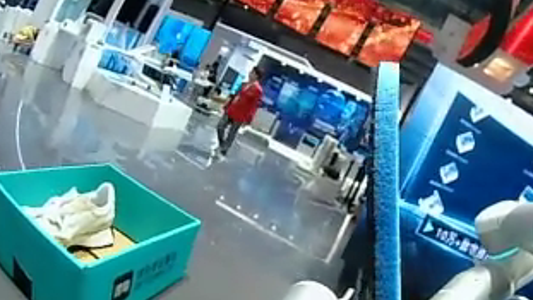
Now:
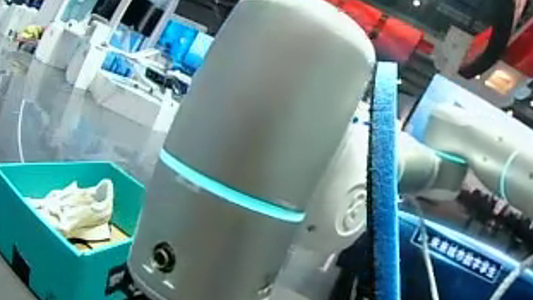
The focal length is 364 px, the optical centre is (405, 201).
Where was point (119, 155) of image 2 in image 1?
[119, 153]
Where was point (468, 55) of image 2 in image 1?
[467, 44]
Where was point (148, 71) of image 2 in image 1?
[145, 67]
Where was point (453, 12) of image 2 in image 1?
[450, 1]
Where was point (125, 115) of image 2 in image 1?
[124, 113]
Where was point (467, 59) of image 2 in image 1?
[465, 47]
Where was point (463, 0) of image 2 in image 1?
out of view
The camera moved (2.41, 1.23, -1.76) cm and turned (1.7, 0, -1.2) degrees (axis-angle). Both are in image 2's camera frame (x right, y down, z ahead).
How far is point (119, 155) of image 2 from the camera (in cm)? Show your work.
In image 1: (119, 153)
Lens distortion: too large to triangulate
Depth by eye: about 301.8 cm
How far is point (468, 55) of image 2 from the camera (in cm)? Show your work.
In image 1: (467, 44)
Lens distortion: too large to triangulate
Depth by eye: about 655.1 cm
